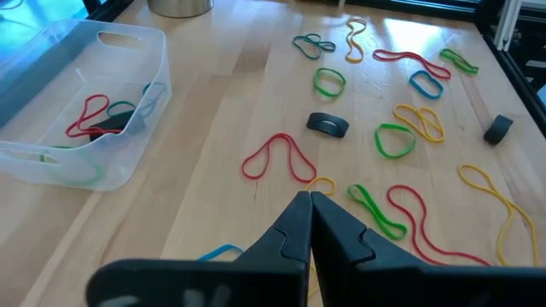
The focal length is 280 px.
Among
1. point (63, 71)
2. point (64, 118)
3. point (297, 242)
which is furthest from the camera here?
point (63, 71)

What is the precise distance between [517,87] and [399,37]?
21.9 cm

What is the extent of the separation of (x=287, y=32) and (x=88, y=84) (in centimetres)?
33.7

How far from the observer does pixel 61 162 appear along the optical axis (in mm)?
241

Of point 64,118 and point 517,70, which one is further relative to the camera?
point 517,70

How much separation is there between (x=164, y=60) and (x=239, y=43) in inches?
6.92

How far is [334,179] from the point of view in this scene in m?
0.321

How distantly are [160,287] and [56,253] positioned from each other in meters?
0.287

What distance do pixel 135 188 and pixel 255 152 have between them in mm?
138

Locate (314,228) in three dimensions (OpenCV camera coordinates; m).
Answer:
(0.012, 0.023, 0.087)

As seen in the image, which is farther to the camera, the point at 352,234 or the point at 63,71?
the point at 63,71

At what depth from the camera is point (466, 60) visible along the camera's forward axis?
50.9cm

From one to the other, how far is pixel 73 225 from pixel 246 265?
301 mm

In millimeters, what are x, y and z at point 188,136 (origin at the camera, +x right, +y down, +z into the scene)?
(-108, -24, 341)

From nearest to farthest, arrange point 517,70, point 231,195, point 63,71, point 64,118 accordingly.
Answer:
point 231,195, point 64,118, point 63,71, point 517,70

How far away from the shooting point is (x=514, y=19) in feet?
1.752

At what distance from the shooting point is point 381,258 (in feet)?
0.190

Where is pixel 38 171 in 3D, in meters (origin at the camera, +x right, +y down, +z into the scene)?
(-0.226, 0.015, 0.261)

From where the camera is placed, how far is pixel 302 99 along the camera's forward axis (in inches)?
15.85

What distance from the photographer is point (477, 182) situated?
337mm

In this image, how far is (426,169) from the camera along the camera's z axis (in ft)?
1.123

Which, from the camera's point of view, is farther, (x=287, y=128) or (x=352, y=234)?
(x=287, y=128)

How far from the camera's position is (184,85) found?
0.399 meters
